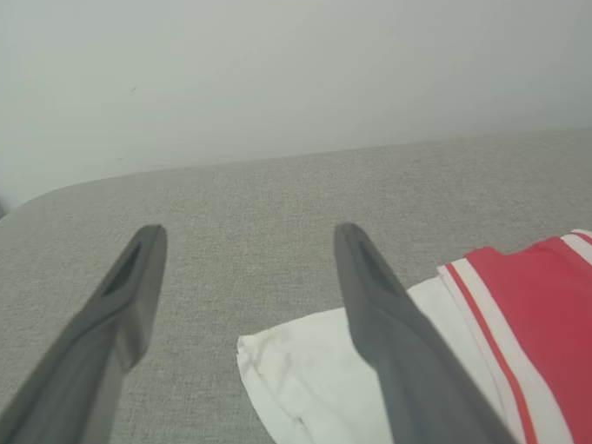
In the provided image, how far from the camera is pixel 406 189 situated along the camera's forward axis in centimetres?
35.6

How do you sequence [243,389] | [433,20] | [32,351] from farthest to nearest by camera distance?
[433,20]
[32,351]
[243,389]

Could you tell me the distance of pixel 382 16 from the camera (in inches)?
21.61

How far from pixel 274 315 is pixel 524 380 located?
12.9 cm

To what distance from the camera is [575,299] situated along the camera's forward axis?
0.23 m

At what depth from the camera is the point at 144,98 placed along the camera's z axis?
2.067 feet

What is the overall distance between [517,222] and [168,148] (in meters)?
0.54

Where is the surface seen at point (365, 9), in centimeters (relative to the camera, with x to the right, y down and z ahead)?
(8.8, -27.4, 54.5)

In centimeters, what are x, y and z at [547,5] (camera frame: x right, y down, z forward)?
(31.1, -26.9, 53.3)

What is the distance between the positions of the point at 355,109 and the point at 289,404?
1.624 ft

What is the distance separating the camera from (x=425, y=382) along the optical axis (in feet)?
0.22

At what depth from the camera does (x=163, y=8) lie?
0.55m

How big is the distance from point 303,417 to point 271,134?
0.51m

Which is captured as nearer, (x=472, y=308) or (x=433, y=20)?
(x=472, y=308)

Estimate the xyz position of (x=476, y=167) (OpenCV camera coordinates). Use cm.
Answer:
(15.4, -4.7, 37.6)

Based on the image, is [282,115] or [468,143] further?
[282,115]

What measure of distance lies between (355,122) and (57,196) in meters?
0.41

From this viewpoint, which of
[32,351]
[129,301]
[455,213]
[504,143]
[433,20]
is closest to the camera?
[129,301]

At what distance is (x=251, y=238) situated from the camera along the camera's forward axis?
322 millimetres

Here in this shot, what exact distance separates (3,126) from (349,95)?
22.44 inches

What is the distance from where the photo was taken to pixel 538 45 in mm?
560

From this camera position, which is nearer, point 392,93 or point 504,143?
point 504,143

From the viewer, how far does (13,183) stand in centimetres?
73.9
